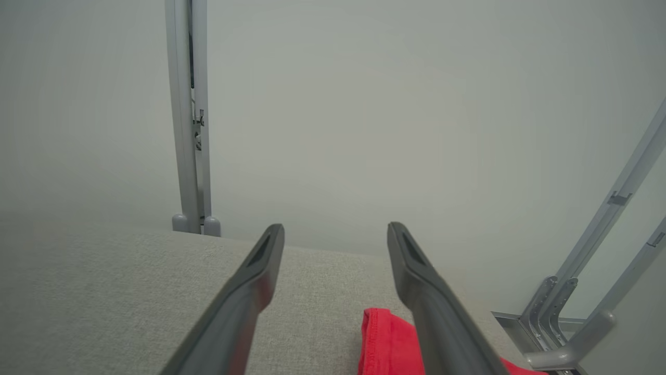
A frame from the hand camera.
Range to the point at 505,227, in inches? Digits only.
25.7

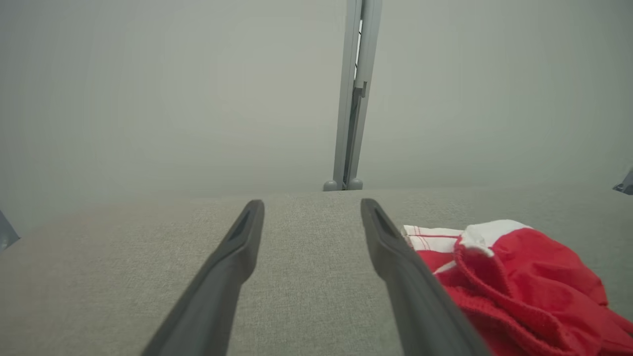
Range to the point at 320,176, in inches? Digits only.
27.3

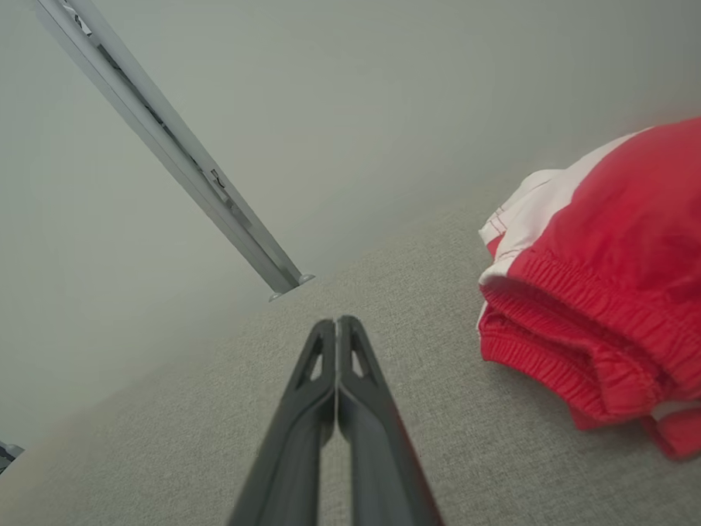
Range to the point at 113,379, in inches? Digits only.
35.3

